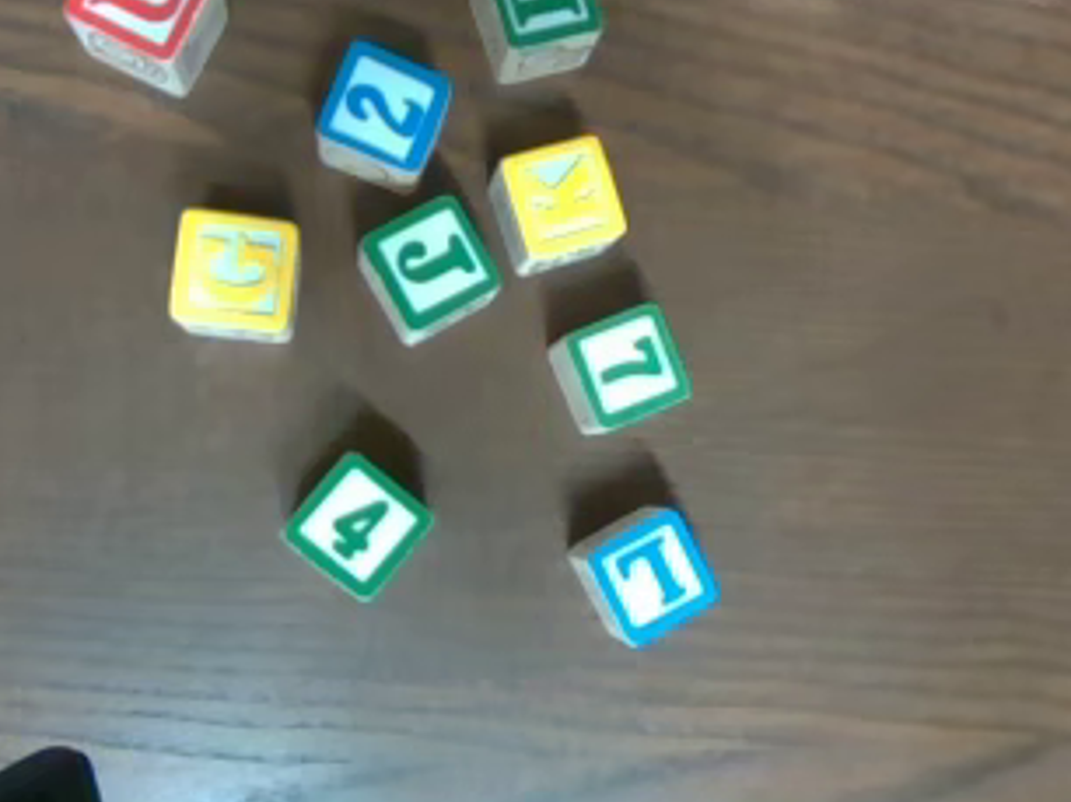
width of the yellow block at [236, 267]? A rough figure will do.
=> 30 mm
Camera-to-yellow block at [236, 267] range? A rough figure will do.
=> 302 mm
